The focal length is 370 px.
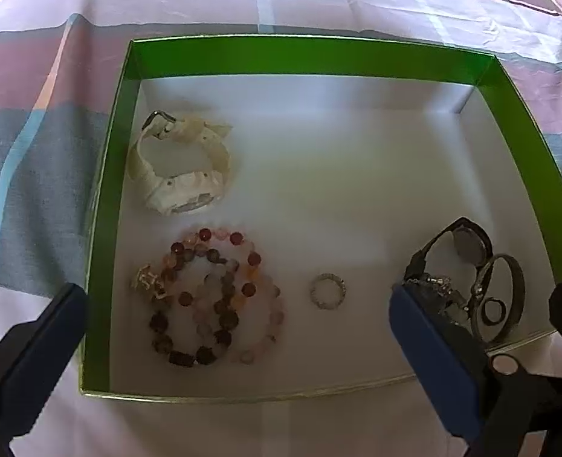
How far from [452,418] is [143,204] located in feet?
0.645

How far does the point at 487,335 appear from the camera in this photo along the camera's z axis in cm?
22.0

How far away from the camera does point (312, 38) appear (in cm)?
21.5

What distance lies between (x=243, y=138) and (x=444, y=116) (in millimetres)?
178

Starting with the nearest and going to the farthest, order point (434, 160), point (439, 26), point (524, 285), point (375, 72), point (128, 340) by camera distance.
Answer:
point (128, 340), point (524, 285), point (375, 72), point (434, 160), point (439, 26)

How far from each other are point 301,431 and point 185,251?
0.128 m

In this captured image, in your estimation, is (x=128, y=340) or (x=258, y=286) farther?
(x=258, y=286)

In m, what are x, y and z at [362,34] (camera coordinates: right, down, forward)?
(0.088, -0.193, 0.335)

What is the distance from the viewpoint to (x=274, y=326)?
21.2 cm

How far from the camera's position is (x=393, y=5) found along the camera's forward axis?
1.208ft

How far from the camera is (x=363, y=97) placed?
0.883 ft

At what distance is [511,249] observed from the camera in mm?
245

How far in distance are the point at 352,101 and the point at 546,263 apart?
19.1 centimetres

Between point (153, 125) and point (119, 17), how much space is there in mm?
206

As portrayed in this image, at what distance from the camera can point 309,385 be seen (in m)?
0.200

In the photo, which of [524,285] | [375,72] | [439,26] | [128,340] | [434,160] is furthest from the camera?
[439,26]

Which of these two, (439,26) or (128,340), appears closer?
(128,340)

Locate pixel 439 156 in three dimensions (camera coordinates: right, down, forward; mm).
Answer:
(129, -54, 276)

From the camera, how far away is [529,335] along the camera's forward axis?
0.713 ft

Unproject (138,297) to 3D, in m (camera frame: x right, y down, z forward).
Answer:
(-0.083, 0.042, 0.206)

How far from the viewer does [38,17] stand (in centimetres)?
30.5

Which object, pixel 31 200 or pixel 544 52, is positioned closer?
pixel 31 200

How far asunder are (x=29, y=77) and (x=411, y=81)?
337 millimetres
